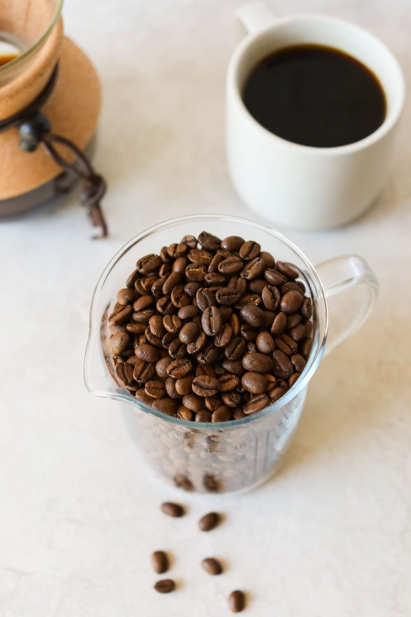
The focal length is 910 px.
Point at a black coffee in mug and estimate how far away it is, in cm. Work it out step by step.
Position in the image: (315, 96)
Edges: (245, 84), (386, 108)
Apparent size = √((386 − 245)² + (108 − 84)²) = 143 px
True size ≈ 6.9 cm
Distance from the camera = focal length × true size ÷ apparent size = 910 × 6.9 ÷ 143 = 43.9 cm
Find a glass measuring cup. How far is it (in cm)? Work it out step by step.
Position in the image: (259, 429)
Edges: (153, 469), (301, 254)
Apparent size = √((301 − 153)² + (469 − 254)²) = 261 px
True size ≈ 11.1 cm
Distance from the camera = focal length × true size ÷ apparent size = 910 × 11.1 ÷ 261 = 38.7 cm
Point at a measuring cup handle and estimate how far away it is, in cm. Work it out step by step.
Position in the image: (346, 295)
Edges: (330, 352), (351, 255)
Apparent size = √((351 − 330)² + (352 − 255)²) = 99 px
True size ≈ 4.4 cm
Distance from the camera = focal length × true size ÷ apparent size = 910 × 4.4 ÷ 99 = 40.4 cm
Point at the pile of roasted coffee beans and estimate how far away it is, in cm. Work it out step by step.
Position in the image: (210, 329)
Edges: (110, 348), (310, 311)
Apparent size = √((310 − 110)² + (348 − 311)²) = 203 px
True size ≈ 8.0 cm
Distance from the camera = focal length × true size ÷ apparent size = 910 × 8.0 ÷ 203 = 35.9 cm
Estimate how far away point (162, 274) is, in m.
0.373
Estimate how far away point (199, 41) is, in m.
0.526
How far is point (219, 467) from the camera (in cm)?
38.9
